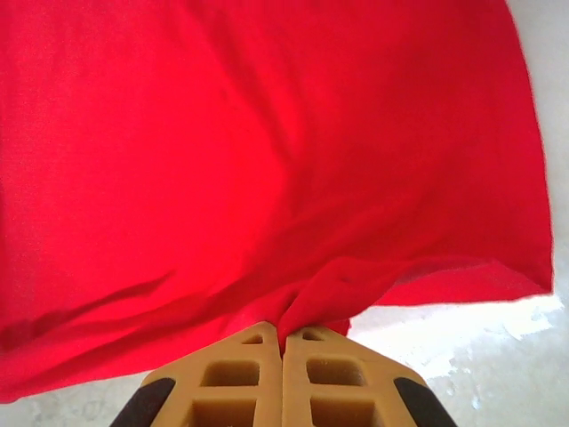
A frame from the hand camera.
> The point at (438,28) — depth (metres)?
0.193 metres, roughly.
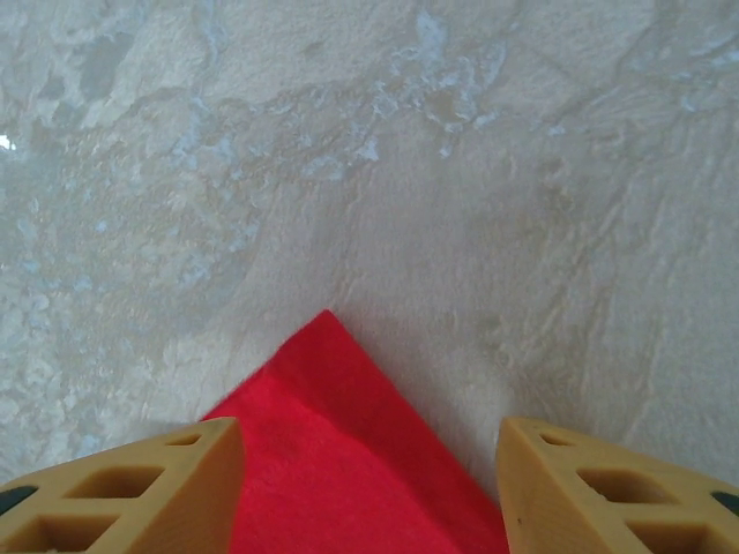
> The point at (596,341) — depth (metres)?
0.091 metres, roughly.
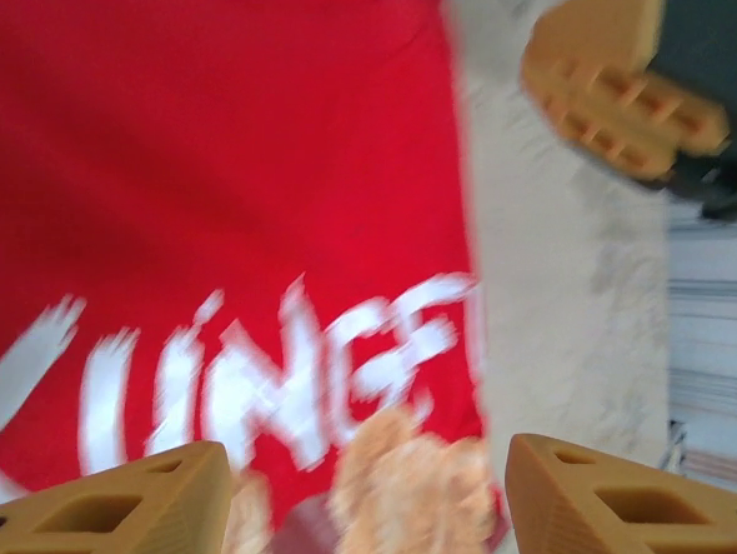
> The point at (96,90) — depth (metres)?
0.120 metres, roughly.
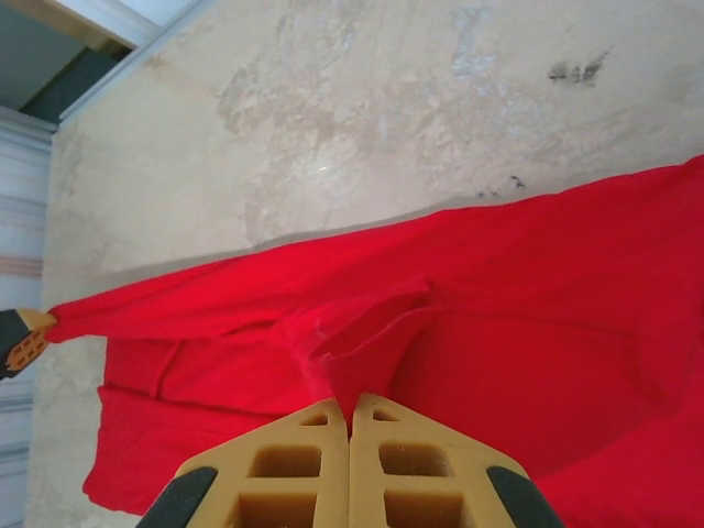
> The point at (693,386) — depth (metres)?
0.205 metres, roughly.
